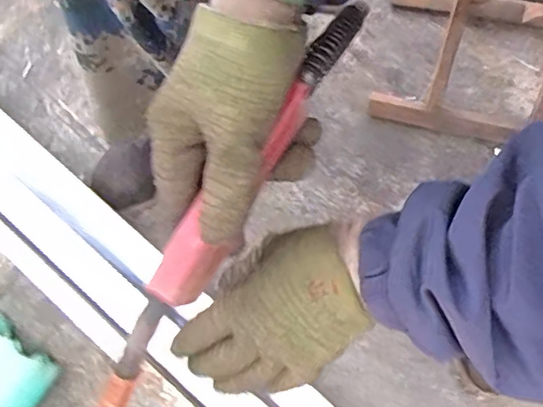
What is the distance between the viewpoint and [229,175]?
12.02 inches

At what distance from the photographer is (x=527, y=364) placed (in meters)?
0.289

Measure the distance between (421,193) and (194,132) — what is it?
139 millimetres

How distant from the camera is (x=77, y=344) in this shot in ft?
2.381

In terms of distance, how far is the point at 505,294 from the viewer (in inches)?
10.76

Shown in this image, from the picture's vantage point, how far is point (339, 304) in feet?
1.187

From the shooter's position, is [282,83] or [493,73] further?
[493,73]

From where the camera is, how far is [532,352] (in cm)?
28.2

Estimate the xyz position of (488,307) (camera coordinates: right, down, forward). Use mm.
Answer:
(111, 53, 281)

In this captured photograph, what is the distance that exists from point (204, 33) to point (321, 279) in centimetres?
16.6

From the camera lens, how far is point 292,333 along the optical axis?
37.4cm

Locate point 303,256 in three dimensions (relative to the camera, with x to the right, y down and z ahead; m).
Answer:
(0.021, 0.034, 0.366)

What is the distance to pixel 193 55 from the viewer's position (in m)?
0.301

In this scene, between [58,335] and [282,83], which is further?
[58,335]

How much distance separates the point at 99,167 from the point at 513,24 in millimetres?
613

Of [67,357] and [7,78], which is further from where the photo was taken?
[7,78]

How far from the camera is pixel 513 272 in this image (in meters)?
0.267

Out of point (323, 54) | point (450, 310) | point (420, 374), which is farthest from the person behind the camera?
point (420, 374)

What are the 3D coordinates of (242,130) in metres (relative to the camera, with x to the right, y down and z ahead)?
(-0.014, -0.038, 0.294)

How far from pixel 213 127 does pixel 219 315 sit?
0.144 m

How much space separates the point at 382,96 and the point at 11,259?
1.736 feet

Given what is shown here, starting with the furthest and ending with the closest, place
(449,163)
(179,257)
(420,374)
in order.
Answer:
(449,163)
(420,374)
(179,257)

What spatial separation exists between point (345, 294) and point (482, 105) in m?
0.514
